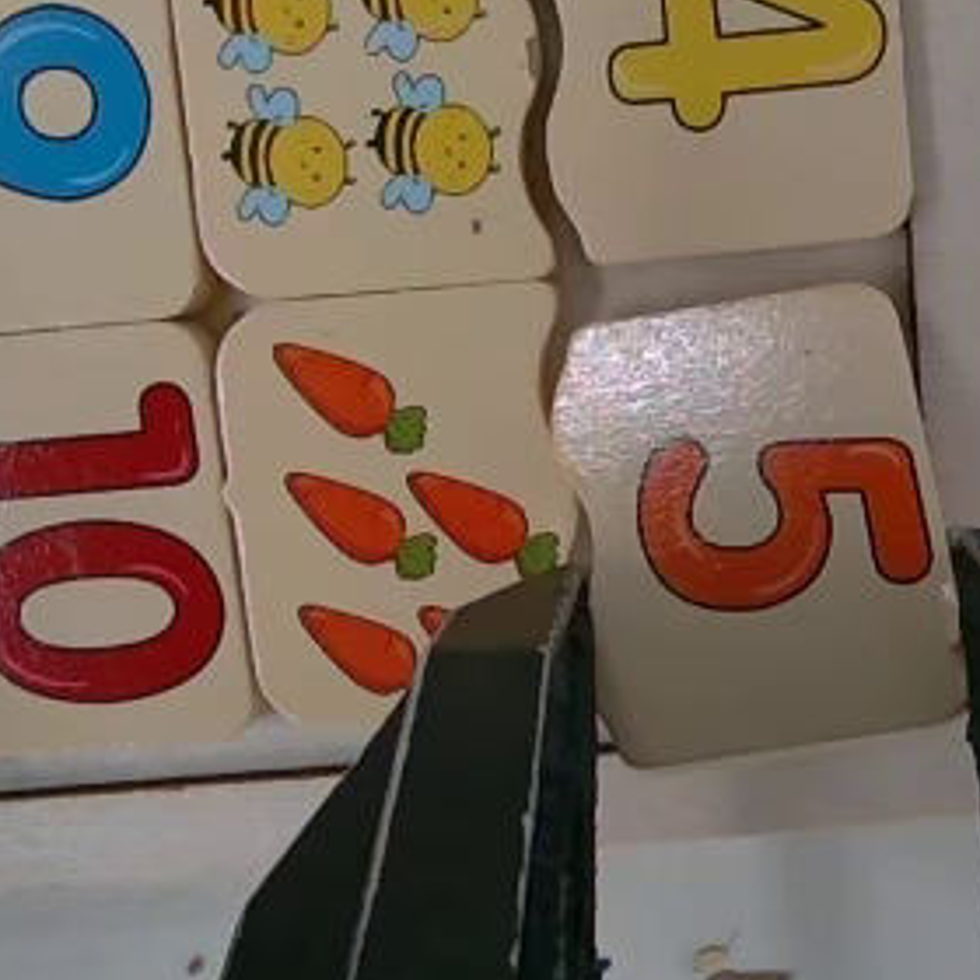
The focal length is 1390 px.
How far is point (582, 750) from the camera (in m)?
0.090
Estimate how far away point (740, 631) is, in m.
0.105
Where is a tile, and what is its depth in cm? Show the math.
Position in the image: (743, 439)
Edge pixels: (718, 304), (794, 742)
Span in the image = √((794 - 718)² + (742 - 304)²) = 445 px
True span ≈ 3.4 cm
Depth = focal length × true span / span in the image = 1390 × 3.4 / 445 = 10.6 cm
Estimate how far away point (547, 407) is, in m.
0.113
